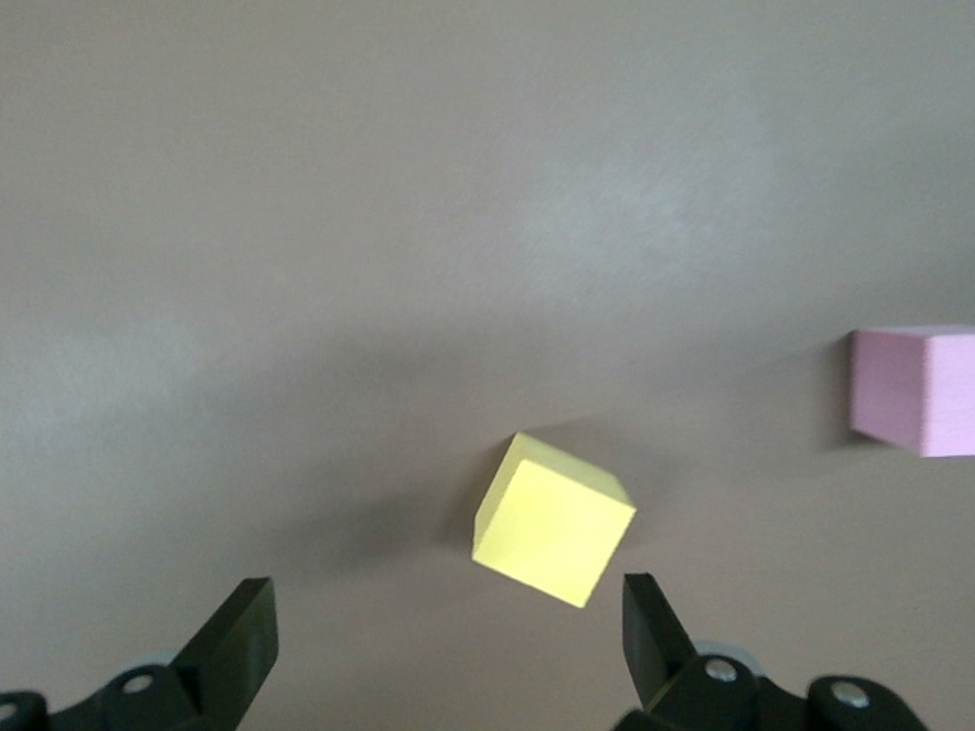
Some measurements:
### Using the camera on my hand, how far up or down is the purple block @ (911,372) from where I point?
Jog 4.2cm up.

### After a 8cm push forward along its pointing axis, is the end effector still shy of the yellow block @ (553,518)? Return a boolean.
true

### Forward distance along the gripper's pointing direction, fingertips to the purple block @ (911,372)?
Roughly 13.6cm.

### do i go right to grab the purple block @ (911,372)? Return a boolean.
true

### Would the gripper have to move left or right to meet the yellow block @ (553,518)?
Right, as far as I can tell.

